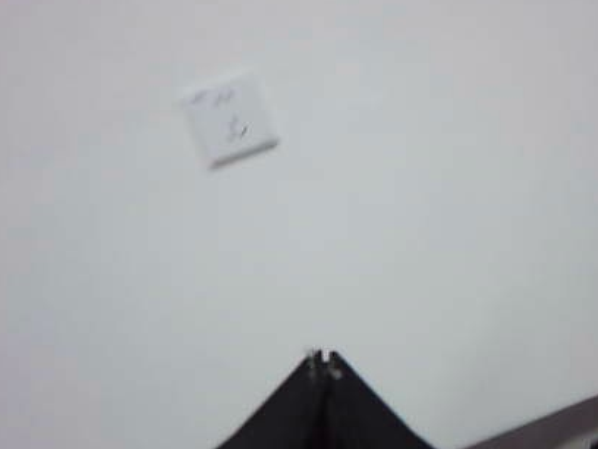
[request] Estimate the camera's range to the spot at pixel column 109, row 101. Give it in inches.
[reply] Its depth is about 30.2 inches.
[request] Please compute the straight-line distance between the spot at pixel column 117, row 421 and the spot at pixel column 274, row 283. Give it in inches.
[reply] The distance is about 9.9 inches.
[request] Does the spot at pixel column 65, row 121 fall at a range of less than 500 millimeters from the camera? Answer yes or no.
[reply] no
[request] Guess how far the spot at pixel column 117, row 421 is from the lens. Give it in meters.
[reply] Roughly 0.810 meters from the viewpoint.
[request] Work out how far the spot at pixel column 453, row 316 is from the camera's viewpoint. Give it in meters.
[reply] Around 0.854 meters.
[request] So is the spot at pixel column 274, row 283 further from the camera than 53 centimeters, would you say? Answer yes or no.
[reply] yes
